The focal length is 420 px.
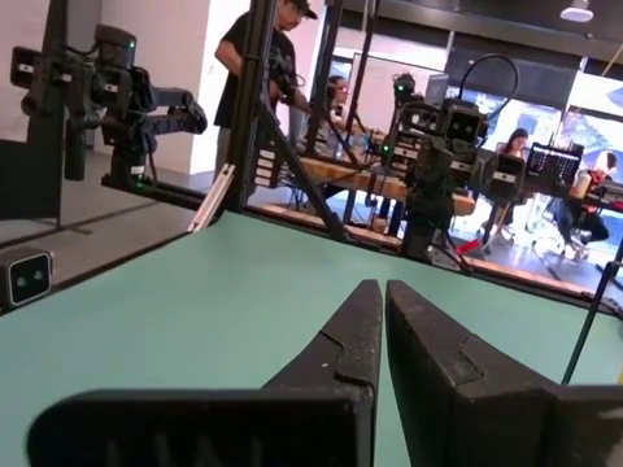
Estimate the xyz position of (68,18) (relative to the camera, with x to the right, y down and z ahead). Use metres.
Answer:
(-1.414, -1.256, 2.595)

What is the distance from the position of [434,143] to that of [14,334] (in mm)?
500

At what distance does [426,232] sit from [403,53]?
155.85 inches

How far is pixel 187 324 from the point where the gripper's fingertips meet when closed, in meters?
0.386

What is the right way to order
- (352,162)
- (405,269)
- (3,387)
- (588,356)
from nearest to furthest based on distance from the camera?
1. (3,387)
2. (588,356)
3. (405,269)
4. (352,162)

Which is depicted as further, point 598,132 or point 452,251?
point 598,132

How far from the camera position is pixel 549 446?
36 mm

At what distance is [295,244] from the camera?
754 mm

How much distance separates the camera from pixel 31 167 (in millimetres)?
2771

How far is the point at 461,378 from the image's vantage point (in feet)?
0.194

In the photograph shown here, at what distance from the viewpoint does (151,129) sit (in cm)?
87.6

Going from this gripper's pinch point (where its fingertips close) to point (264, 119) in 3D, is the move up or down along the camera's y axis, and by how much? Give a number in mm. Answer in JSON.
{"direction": "up", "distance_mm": 228}

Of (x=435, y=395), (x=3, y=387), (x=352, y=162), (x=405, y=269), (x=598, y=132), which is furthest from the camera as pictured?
(x=598, y=132)

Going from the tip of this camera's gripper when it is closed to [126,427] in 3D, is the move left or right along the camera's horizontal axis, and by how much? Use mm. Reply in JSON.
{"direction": "left", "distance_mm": 36}

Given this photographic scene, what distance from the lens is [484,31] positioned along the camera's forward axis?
13.034 feet

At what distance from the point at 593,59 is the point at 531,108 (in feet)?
2.264

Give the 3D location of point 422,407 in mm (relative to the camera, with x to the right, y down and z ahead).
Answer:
(19, 30, 71)

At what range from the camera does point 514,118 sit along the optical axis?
403.4 centimetres

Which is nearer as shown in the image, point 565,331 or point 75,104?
point 565,331

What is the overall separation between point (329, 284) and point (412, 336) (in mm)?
547

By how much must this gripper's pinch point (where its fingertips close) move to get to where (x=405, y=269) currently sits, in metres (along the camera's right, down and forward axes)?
(0.145, 0.044, 0.628)

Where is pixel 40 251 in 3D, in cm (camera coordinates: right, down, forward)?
(-26.7, 1.7, 44.5)

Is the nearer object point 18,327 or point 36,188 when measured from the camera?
point 18,327

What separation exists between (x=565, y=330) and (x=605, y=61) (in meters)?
4.303

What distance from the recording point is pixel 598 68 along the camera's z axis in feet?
12.247

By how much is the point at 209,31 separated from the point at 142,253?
148.95 inches

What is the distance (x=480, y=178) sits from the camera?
54.5 centimetres
